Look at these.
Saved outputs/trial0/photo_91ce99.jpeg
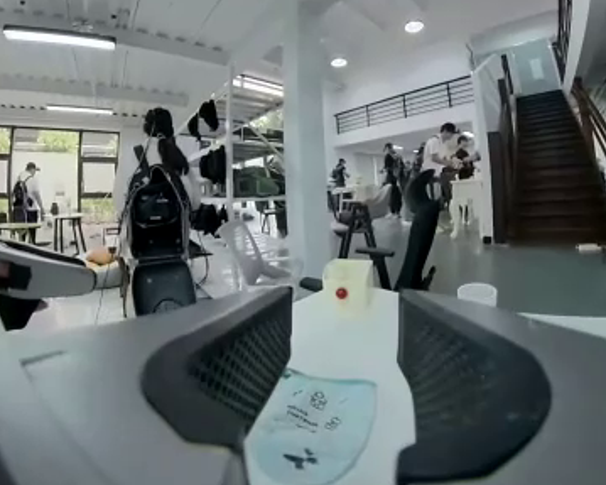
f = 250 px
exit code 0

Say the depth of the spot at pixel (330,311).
It's roughly 0.7 m from the lens.
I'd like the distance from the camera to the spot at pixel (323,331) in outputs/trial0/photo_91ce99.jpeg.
About 0.6 m from the camera.
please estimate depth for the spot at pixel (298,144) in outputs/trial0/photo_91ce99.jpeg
It's about 1.7 m away.
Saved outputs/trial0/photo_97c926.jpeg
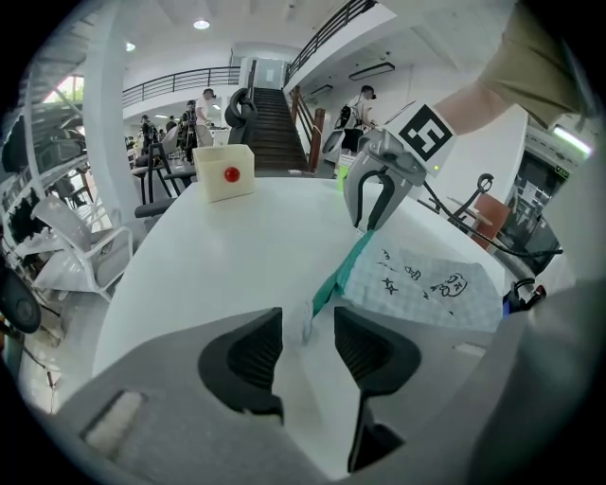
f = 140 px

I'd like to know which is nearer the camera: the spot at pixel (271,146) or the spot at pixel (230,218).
I'd say the spot at pixel (230,218).
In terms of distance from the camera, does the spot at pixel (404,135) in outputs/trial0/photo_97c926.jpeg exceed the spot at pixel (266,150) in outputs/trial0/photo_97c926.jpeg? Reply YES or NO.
NO
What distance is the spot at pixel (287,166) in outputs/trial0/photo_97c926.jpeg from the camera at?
Roughly 2.9 m from the viewpoint.
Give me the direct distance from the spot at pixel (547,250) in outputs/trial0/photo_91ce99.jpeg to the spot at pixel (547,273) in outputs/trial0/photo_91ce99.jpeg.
The distance is about 0.6 m.
